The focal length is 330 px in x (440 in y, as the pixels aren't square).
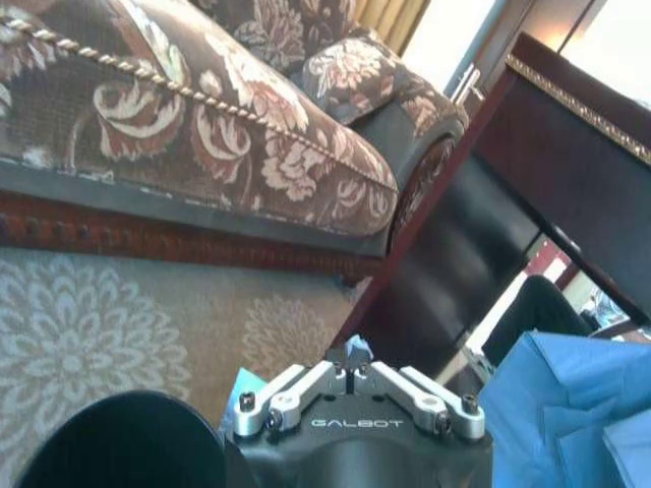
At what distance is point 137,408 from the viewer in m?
0.416

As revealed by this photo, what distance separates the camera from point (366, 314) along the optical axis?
0.759m

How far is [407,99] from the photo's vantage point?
1297mm

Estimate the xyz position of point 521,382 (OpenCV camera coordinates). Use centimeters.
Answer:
(31.3, 16.8, 54.2)

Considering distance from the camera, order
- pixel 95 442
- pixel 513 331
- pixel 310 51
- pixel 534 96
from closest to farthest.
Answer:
1. pixel 95 442
2. pixel 534 96
3. pixel 310 51
4. pixel 513 331

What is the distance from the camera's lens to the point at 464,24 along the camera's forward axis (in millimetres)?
2415

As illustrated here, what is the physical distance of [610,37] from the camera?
235.9 centimetres

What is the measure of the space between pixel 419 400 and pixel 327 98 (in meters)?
1.199

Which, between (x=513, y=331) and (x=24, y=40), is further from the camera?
(x=513, y=331)

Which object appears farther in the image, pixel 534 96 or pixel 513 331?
pixel 513 331

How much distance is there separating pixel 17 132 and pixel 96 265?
0.361 metres

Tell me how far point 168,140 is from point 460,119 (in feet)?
3.795

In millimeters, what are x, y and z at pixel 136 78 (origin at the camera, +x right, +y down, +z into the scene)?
(-312, -203, 531)

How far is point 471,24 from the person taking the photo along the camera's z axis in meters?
2.375

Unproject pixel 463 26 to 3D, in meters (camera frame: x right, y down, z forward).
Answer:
(0.970, -1.208, 2.419)

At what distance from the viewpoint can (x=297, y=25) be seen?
1.312 meters

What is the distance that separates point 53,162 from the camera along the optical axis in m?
0.505

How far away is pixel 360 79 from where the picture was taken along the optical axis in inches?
48.88

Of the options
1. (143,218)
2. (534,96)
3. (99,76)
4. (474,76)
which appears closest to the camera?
(99,76)

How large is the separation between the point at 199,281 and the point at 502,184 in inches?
31.08

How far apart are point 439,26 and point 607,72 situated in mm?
1206

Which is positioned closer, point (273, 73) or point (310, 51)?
point (273, 73)

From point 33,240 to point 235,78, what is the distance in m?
0.439
